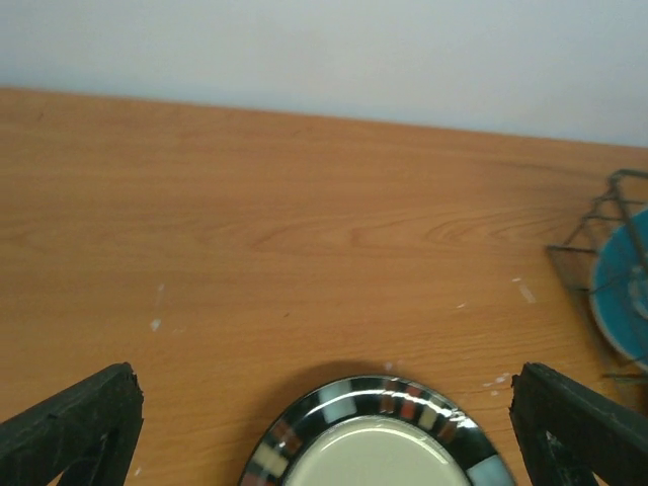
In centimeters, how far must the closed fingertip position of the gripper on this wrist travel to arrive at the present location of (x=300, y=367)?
25.5

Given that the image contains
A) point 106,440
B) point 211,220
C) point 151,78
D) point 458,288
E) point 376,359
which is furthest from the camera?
point 151,78

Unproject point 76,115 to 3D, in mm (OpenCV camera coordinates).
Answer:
(-267, -140, 428)

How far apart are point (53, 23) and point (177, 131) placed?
0.498 feet

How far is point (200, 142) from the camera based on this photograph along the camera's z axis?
0.452 meters

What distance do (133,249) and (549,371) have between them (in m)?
0.354

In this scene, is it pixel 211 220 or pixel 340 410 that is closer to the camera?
pixel 340 410

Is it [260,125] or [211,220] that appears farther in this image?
[260,125]

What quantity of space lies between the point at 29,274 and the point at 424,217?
1.312 ft

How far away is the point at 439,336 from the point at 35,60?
51.5 centimetres

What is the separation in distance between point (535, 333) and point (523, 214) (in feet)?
0.579

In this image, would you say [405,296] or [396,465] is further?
[405,296]

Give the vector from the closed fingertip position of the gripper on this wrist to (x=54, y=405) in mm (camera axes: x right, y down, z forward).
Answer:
(-49, -6, -25)

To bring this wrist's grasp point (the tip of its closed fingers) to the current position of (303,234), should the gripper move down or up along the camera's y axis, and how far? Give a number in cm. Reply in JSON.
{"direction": "up", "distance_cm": 4.5}

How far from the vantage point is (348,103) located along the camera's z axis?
0.536 meters

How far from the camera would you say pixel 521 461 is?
1.120ft

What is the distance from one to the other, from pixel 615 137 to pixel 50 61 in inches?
33.61

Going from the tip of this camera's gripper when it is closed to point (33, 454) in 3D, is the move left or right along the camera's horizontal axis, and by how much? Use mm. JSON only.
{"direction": "left", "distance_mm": 47}

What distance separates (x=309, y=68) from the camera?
48.3 cm

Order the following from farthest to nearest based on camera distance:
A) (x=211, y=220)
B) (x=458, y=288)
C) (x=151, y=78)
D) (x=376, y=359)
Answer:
1. (x=151, y=78)
2. (x=458, y=288)
3. (x=211, y=220)
4. (x=376, y=359)

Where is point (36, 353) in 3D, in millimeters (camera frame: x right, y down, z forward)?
(-214, 82, 295)

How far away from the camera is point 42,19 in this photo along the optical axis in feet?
1.282

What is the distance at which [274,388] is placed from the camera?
324 mm

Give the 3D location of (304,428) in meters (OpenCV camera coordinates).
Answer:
(-0.012, 0.137, 0.293)

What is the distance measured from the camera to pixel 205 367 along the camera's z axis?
1.050ft

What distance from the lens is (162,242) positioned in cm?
37.1

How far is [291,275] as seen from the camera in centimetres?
38.6
